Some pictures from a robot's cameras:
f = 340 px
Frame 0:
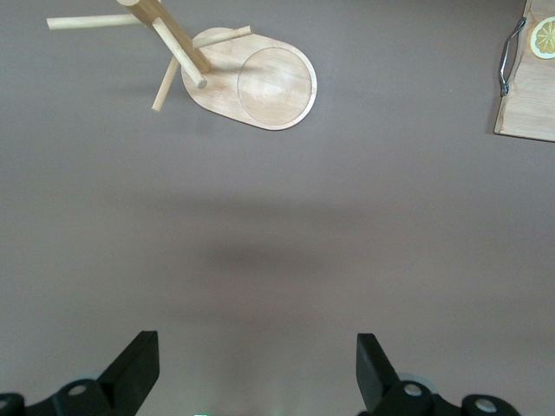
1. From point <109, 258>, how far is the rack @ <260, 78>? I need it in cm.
41.2
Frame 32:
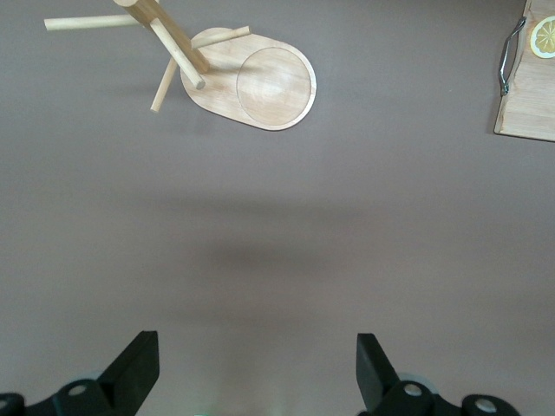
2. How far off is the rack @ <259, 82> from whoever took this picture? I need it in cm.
53.8
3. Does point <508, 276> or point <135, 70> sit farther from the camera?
point <508, 276>
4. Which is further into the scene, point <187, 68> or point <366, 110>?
point <366, 110>
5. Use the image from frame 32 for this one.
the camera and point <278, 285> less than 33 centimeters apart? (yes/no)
no
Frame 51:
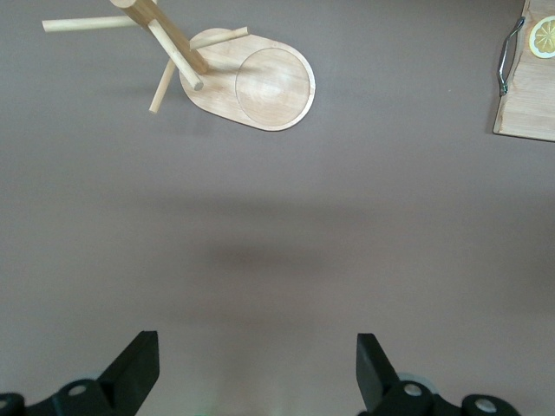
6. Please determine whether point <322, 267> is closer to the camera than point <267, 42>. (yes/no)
no
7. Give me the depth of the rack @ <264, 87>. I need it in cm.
54.0
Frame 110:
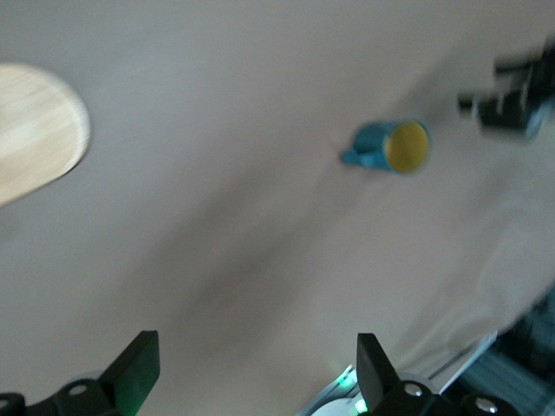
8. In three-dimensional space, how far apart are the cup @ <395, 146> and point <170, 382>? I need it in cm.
50.7
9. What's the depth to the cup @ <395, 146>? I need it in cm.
47.8
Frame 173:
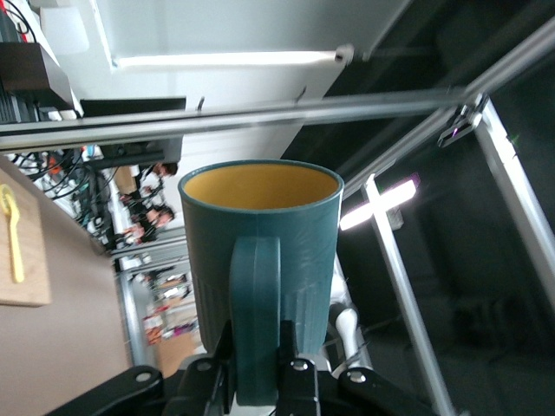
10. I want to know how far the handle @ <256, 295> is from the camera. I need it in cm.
11.5
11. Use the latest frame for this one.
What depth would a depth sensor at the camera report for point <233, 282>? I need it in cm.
11.6
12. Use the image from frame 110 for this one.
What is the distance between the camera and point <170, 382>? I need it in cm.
54.0
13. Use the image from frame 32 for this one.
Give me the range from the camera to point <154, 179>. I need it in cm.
57.1
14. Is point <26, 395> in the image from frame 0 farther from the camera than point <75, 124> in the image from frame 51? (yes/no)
yes
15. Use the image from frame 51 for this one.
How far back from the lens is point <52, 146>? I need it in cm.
55.3
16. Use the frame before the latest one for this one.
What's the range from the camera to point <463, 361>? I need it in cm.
78.2
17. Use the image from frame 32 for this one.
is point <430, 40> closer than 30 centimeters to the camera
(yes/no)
no
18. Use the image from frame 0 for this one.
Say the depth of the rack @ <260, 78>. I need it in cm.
53.8
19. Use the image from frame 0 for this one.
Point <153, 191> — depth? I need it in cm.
57.6
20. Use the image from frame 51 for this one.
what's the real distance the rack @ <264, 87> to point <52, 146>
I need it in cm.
36.5
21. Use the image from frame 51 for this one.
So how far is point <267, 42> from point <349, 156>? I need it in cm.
22.5
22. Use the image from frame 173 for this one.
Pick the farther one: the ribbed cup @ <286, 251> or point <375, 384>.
ribbed cup @ <286, 251>
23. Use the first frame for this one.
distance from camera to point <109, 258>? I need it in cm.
60.3
